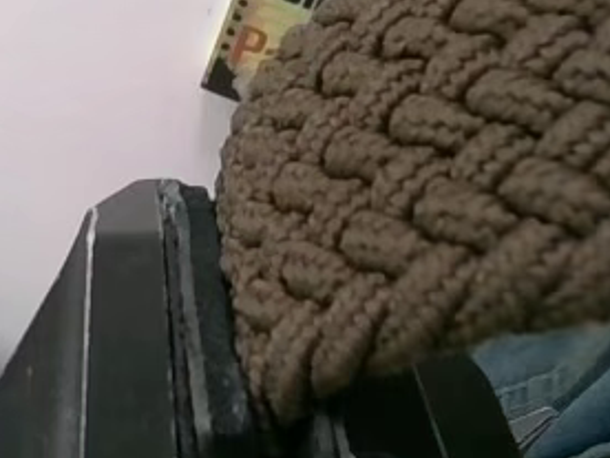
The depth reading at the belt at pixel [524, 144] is 6 centimeters.
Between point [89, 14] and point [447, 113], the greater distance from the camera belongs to point [89, 14].
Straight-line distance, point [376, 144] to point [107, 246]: 2 centimeters.
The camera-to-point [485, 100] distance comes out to 7 centimeters.
